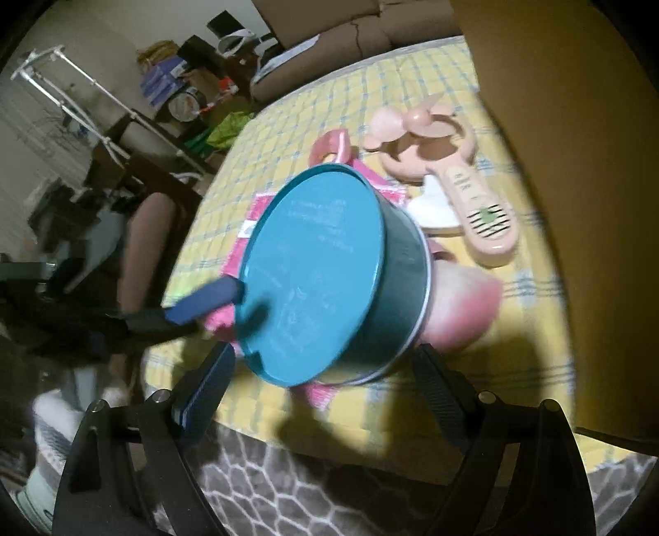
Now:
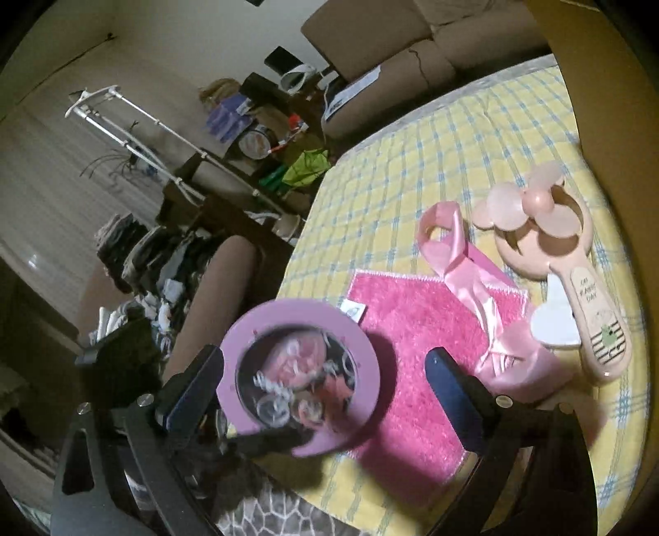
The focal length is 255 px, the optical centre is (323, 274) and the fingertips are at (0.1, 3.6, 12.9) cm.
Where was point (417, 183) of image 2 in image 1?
[320, 124]
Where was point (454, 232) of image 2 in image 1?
[339, 149]
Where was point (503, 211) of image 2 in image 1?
[383, 126]
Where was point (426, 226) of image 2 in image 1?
[320, 152]
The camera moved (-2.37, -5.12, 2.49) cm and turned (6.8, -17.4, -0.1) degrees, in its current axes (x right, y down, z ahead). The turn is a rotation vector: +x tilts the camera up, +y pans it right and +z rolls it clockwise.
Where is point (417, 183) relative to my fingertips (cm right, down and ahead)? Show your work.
Match in image 1: (320, 124)
Lens distortion: too large to triangulate
Depth ~ 27.2 cm
Right of the camera ~ 11.0 cm
Down from the camera ~ -10.7 cm
From the fingertips = (right, down, depth) - fingertips = (11.0, -10.7, 27.2) - (0.1, 3.6, 12.9) = (10.9, -14.3, 14.3) cm
Between the fingers? no
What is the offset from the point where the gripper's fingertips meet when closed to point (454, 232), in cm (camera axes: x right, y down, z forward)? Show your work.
Match in image 1: (339, 149)
Lens distortion: too large to triangulate
Depth ~ 17.3 cm
Right of the camera ~ 9.9 cm
Down from the camera ~ -3.1 cm
From the fingertips = (right, down, depth) - fingertips = (9.9, -3.1, 17.3) - (0.1, 3.6, 12.9) = (9.8, -6.7, 4.4) cm
Between the fingers? no
